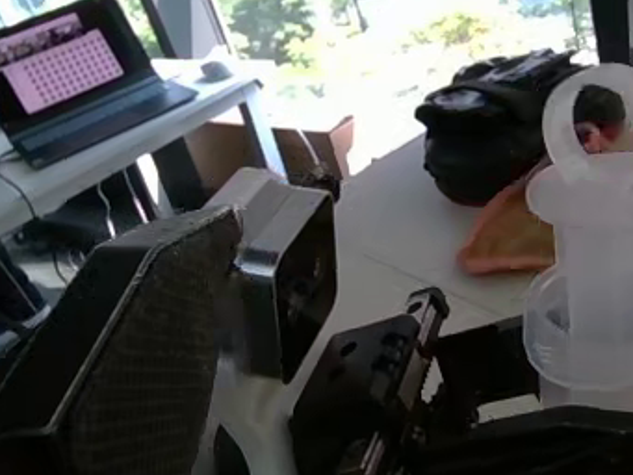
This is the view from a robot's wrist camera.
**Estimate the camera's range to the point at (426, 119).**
It's roughly 0.662 m from the lens.

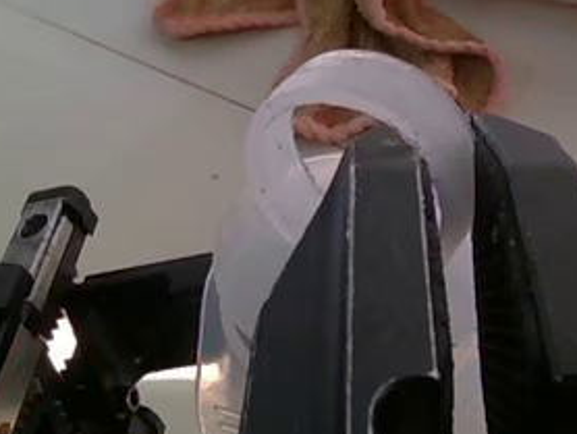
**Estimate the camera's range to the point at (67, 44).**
It's roughly 0.526 m from the lens.

